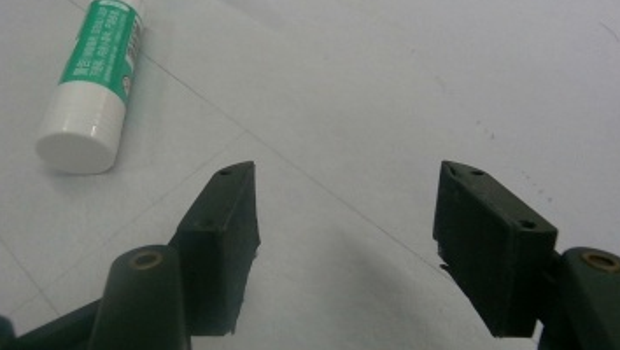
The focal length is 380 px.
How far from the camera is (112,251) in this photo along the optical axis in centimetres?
13.3

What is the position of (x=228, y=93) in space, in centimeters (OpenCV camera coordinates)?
(-3.8, -3.8, 17.7)

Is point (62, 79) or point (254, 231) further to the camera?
point (62, 79)

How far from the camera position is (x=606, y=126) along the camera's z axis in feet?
0.575

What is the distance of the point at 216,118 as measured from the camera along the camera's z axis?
6.63 inches

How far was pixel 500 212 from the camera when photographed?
7.1 centimetres

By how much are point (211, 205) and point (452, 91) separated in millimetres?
145

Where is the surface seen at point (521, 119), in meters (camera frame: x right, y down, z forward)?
(0.098, -0.026, 0.175)

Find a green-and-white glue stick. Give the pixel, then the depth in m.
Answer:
(93, 79), 0.144 m

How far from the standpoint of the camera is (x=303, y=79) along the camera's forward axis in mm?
184

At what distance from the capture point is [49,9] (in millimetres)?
208

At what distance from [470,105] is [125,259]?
6.39 inches

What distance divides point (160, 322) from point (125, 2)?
0.173m

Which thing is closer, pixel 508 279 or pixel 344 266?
pixel 508 279

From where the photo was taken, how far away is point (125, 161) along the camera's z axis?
0.505ft

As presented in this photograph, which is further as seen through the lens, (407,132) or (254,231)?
(407,132)

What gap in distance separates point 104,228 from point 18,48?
12.2 cm

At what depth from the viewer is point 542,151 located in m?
0.165
